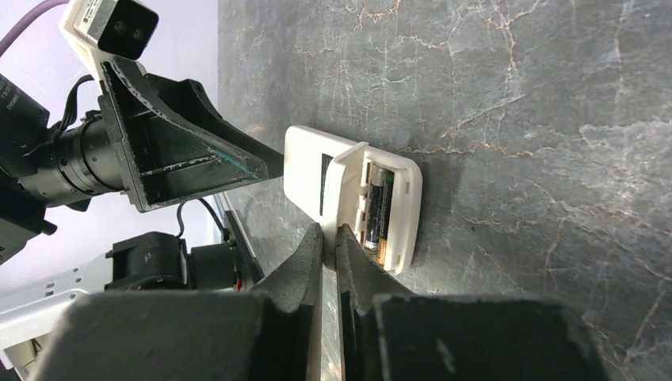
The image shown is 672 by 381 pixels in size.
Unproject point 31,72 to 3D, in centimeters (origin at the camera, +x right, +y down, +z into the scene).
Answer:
(-47.6, -18.7, 53.4)

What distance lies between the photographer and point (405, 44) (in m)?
0.152

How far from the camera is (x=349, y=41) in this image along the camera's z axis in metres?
0.194

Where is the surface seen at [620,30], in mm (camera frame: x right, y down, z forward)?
(69, -39, 82)

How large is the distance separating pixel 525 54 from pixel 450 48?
1.25 inches

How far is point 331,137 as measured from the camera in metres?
0.191

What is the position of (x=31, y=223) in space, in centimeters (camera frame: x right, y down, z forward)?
(-24.3, 2.5, 27.2)

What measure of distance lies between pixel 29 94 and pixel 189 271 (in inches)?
16.25

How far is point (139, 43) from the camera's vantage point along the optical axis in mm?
262

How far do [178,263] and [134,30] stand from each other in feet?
0.888

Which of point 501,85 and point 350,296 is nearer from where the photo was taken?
point 350,296

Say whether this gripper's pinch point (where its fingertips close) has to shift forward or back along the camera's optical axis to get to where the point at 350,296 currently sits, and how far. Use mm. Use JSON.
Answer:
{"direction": "back", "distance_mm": 76}

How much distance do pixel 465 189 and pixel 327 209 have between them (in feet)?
0.171

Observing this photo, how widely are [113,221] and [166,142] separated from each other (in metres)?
0.570

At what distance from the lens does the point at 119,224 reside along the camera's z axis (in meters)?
0.692

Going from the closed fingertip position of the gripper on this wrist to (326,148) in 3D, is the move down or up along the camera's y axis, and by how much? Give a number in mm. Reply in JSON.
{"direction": "up", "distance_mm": 41}

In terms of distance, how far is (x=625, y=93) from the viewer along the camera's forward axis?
0.270 ft

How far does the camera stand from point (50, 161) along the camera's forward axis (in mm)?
256

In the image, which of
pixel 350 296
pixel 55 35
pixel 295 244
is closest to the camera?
pixel 350 296

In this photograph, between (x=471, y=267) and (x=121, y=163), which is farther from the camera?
(x=121, y=163)

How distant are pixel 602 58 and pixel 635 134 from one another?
0.021 meters

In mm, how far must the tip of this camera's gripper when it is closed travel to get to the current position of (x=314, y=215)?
61

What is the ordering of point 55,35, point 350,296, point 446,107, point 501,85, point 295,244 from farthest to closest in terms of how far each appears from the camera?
1. point 55,35
2. point 295,244
3. point 446,107
4. point 501,85
5. point 350,296

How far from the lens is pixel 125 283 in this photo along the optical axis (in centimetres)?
38.1

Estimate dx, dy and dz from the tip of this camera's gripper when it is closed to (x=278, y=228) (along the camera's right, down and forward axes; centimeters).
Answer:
(-5.3, 1.9, 18.5)

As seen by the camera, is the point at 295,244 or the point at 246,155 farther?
the point at 295,244

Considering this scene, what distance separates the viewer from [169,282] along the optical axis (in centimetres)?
40.0
